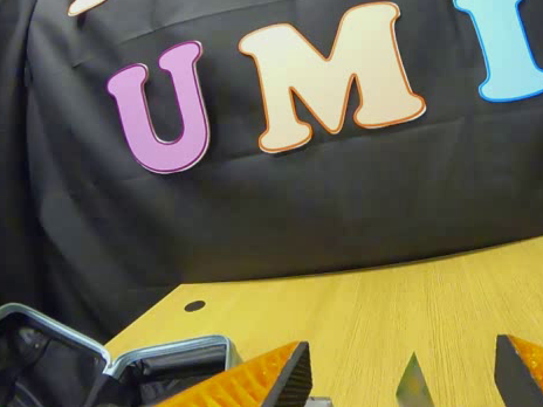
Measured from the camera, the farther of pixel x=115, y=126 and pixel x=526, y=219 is pixel x=115, y=126.
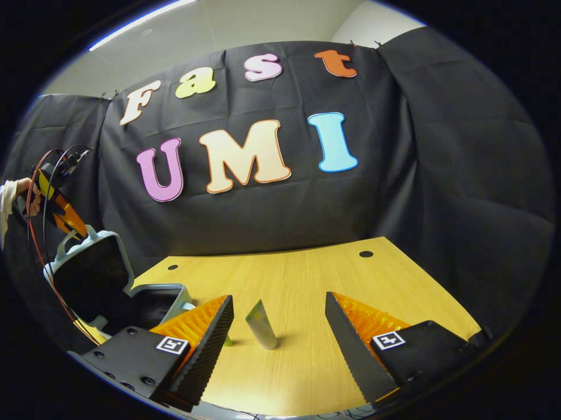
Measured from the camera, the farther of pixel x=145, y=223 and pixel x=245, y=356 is pixel x=145, y=223.
